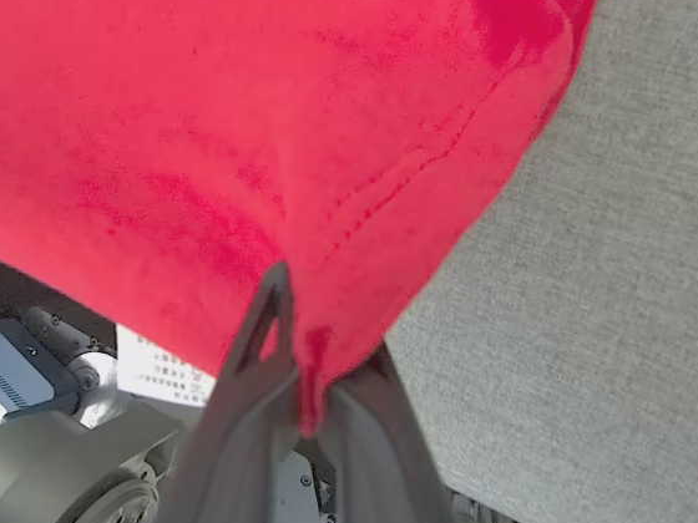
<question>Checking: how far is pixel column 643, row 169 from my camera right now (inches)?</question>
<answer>5.6</answer>
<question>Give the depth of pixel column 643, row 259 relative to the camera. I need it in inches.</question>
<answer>5.9</answer>
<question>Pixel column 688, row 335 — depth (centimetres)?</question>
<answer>15.4</answer>
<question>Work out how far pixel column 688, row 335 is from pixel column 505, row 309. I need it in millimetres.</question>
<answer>42</answer>
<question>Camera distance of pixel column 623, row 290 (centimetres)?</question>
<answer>15.5</answer>
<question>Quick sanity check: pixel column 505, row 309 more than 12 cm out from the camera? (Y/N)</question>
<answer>Y.</answer>
